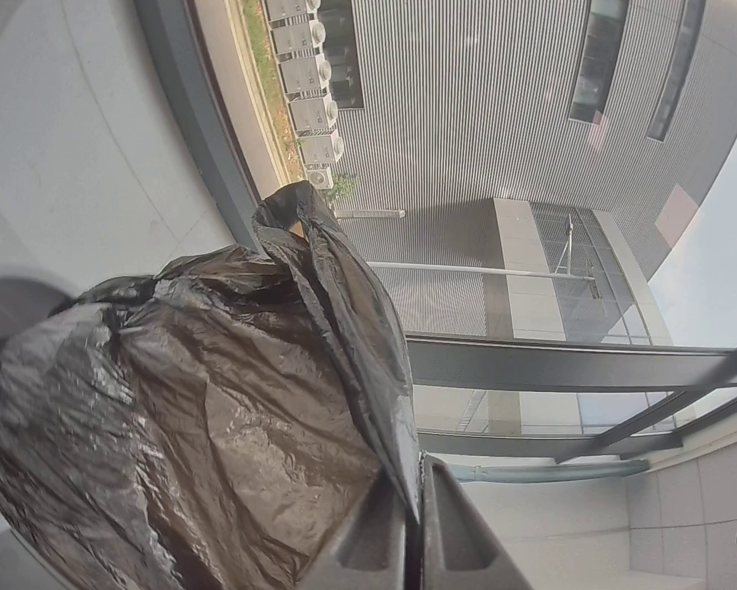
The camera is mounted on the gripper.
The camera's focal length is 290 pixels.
From the viewpoint of this photo, pixel (x=425, y=345) is 39.0 in away.
Pixel (x=255, y=195) lies at roughly 27.6 in from the camera.
Of the pair pixel (x=239, y=198) and pixel (x=148, y=269), the one farther out is pixel (x=239, y=198).
Comparing pixel (x=438, y=367) and pixel (x=240, y=157), the more distant object is pixel (x=438, y=367).
In camera coordinates, pixel (x=420, y=370) has a depth of 39.0 in.
Pixel (x=148, y=269) and pixel (x=239, y=198) sit about 10.5 in from each other.
A string stretched from pixel (x=438, y=367) to pixel (x=425, y=345) would measure 3.6 in.
Straight-line distance, pixel (x=420, y=370) to pixel (x=240, y=157): 33.0 in.
